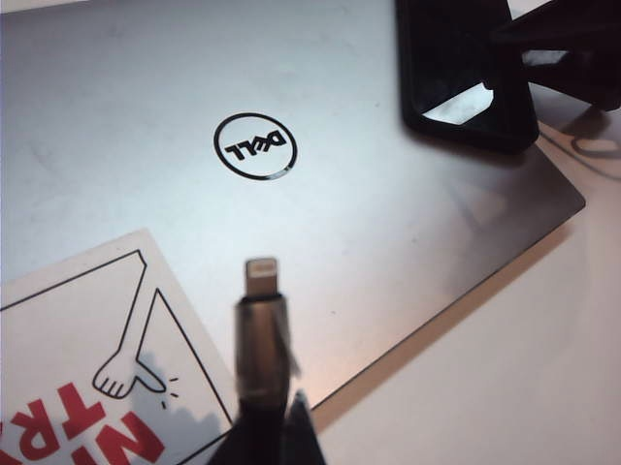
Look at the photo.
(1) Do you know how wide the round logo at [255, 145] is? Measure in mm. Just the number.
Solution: 40
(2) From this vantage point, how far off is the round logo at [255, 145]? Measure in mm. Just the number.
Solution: 214
